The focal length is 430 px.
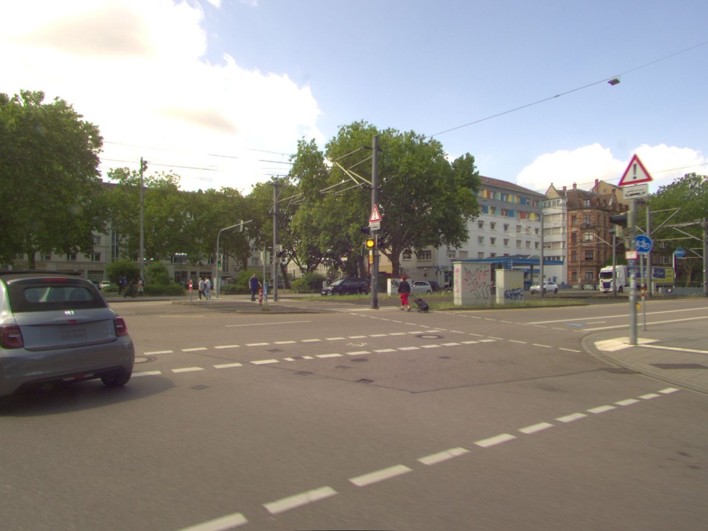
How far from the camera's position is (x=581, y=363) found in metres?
8.71

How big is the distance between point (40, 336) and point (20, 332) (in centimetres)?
19

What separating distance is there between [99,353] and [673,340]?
13.1 m

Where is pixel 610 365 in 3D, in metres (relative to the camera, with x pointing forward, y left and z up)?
(8.60, -5.03, -1.89)

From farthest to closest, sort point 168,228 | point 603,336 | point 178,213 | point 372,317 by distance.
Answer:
point 168,228
point 178,213
point 372,317
point 603,336

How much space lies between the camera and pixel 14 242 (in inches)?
1587

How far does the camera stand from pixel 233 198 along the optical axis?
71.1 m

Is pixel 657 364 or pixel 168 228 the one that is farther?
pixel 168 228

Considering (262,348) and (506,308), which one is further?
(506,308)

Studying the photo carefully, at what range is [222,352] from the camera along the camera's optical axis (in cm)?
862

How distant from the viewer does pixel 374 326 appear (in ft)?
44.8

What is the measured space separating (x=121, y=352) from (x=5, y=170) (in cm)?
3650

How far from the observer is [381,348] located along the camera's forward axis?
961 centimetres

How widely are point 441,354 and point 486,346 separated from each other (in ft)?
5.86

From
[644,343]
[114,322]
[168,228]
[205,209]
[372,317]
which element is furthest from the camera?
[205,209]

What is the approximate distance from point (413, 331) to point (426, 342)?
2.17m

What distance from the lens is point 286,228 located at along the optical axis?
72034mm

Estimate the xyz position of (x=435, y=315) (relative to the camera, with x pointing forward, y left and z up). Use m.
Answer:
(17.64, -3.31, -1.95)

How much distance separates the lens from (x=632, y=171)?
11096 millimetres

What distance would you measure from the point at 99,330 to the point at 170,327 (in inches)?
307

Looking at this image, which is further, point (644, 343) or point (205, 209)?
point (205, 209)

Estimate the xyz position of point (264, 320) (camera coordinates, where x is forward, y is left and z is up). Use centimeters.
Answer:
(1461, 304, -180)

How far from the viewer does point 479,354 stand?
915 centimetres
